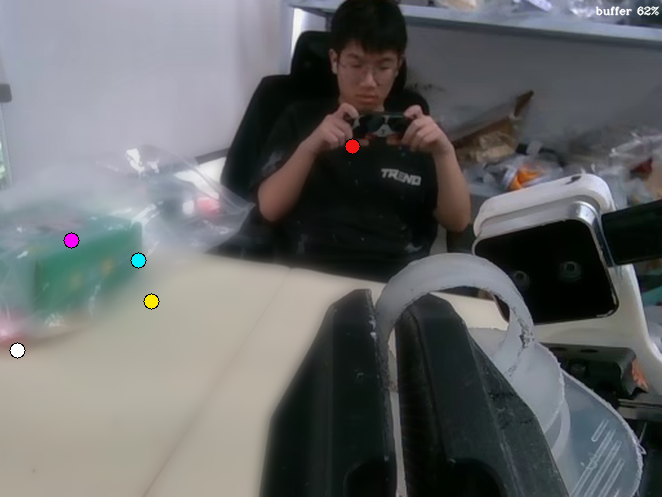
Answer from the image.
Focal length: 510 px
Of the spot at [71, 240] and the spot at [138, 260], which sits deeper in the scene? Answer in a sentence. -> Of the two, the spot at [71, 240] and the spot at [138, 260], the farther is the spot at [138, 260].
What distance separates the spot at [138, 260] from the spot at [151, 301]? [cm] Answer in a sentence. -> The distance of the spot at [138, 260] from the spot at [151, 301] is about 6.2 cm.
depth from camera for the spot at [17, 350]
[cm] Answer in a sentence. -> The range from the camera to the spot at [17, 350] is 46.5 cm.
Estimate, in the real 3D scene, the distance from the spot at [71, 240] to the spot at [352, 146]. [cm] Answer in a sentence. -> The straight-line distance between the spot at [71, 240] and the spot at [352, 146] is 79.7 cm.
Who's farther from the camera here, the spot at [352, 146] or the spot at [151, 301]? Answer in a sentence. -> Between the spot at [352, 146] and the spot at [151, 301], the object deeper in the scene is the spot at [352, 146].
